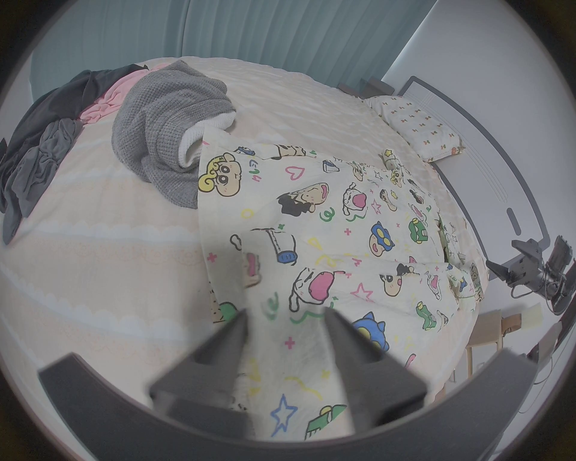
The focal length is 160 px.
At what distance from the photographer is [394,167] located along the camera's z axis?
31.2 cm

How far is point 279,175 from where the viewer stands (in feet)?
0.55

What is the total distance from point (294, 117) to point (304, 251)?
12.32 inches

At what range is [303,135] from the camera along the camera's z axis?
0.851 feet

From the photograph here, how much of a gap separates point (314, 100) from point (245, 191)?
51.4 cm

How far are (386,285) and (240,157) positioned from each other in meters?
0.21

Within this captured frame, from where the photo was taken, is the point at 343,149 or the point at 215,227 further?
the point at 343,149

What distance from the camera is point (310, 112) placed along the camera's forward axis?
347mm

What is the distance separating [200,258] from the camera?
0.385 ft

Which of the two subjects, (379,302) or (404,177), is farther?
(404,177)

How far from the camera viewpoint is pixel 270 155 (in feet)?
0.57

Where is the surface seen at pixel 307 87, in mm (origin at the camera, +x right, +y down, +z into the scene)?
(92, -642, 541)

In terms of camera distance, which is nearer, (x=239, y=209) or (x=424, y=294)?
(x=239, y=209)

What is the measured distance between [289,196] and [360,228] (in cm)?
8.8

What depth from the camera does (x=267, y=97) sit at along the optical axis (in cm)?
32.2

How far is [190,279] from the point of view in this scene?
107mm

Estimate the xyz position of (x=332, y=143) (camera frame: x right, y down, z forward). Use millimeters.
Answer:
(92, -176, 282)

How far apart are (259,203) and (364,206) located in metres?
0.14

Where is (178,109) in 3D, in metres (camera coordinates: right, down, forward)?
(-0.103, -0.115, 0.105)

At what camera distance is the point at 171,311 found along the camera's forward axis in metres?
0.09

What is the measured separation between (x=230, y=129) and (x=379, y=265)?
10.55 inches

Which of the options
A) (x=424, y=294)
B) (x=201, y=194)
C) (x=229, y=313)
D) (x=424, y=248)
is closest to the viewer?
(x=229, y=313)

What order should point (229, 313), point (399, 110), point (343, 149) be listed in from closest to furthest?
1. point (229, 313)
2. point (343, 149)
3. point (399, 110)
